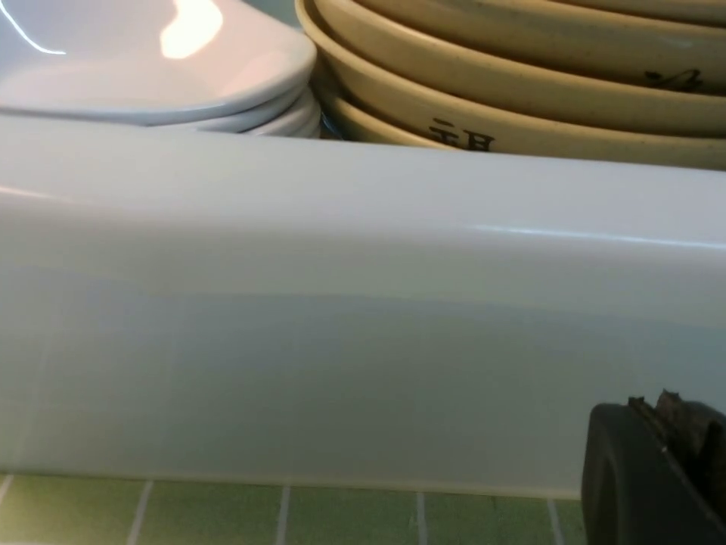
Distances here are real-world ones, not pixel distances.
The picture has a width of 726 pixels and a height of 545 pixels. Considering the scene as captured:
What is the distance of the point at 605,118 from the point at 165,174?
0.137 m

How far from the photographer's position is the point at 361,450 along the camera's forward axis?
0.712 feet

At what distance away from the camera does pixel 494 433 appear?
0.204 meters

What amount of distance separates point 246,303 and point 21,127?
2.57 inches

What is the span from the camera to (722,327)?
0.157 m

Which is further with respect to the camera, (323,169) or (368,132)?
(368,132)

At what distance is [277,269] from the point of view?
152mm

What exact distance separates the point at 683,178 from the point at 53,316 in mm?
156

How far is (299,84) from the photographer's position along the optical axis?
0.239m

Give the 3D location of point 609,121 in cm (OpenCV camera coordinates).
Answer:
(7.8, -4.8, 21.4)

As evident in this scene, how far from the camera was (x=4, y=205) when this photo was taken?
0.473 feet

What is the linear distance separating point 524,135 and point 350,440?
0.369 ft

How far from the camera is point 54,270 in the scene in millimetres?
155

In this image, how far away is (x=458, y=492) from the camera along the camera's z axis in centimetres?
24.0

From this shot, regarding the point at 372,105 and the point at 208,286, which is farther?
the point at 372,105

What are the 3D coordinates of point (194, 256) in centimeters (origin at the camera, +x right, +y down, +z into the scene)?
(-3.6, -0.3, 14.9)

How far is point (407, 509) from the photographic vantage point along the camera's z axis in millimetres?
235

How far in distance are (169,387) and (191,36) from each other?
0.164 m

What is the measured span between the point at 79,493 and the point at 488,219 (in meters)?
0.172

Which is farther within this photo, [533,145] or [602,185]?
[533,145]

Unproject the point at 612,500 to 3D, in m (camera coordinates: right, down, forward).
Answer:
(0.036, 0.033, 0.097)
